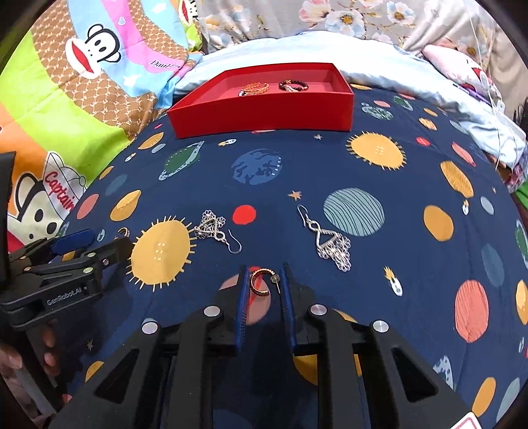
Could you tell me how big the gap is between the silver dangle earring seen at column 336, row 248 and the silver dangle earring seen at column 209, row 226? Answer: around 48 millimetres
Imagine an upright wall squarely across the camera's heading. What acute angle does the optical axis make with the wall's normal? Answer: around 51 degrees
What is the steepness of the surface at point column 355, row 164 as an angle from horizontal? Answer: around 0 degrees
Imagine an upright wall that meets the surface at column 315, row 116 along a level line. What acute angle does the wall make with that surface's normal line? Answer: around 89 degrees
